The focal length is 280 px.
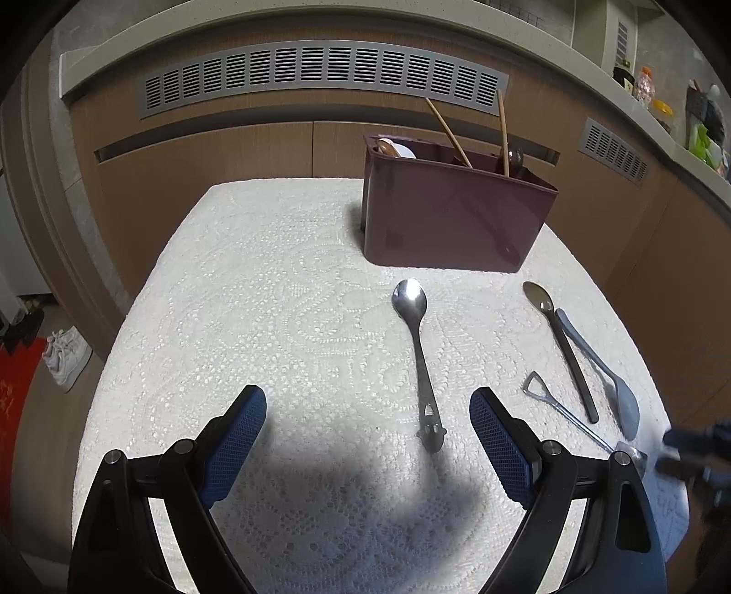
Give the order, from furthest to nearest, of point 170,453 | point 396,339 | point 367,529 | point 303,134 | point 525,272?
1. point 303,134
2. point 525,272
3. point 396,339
4. point 367,529
5. point 170,453

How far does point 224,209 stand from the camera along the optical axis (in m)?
0.314

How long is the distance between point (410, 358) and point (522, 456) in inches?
5.05

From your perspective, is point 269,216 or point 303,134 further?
point 303,134

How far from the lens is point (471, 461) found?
144 mm

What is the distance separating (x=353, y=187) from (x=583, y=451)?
0.414m

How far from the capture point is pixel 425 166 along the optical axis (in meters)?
0.189

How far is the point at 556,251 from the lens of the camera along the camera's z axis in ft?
1.106

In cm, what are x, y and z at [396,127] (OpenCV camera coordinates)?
(4.6, -27.4, 36.0)

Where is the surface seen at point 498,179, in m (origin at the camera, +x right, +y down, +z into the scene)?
(0.109, -0.107, 0.197)

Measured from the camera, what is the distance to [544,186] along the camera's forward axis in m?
0.226

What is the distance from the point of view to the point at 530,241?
0.821ft

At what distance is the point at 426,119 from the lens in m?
0.356

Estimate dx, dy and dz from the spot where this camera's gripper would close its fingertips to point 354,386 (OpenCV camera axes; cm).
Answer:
(-0.8, 1.5, 4.4)

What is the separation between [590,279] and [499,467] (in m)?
0.363

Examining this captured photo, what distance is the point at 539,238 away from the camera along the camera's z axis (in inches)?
13.92

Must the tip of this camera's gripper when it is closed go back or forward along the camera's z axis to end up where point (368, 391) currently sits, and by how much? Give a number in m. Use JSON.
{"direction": "forward", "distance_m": 0.043}

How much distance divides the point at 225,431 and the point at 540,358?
230 mm

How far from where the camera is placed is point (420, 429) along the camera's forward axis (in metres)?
0.158

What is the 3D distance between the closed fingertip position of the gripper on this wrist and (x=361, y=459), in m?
0.051

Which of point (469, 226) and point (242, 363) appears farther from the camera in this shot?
point (469, 226)

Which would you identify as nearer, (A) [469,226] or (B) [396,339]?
(B) [396,339]

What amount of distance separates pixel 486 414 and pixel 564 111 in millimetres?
541

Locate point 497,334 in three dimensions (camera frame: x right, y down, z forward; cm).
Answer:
(11.0, 2.2, 21.7)

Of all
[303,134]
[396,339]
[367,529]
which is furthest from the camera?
[303,134]

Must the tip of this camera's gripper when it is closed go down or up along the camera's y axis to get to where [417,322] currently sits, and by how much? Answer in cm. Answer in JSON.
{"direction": "up", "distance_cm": 2.4}

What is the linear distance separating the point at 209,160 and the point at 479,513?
535mm
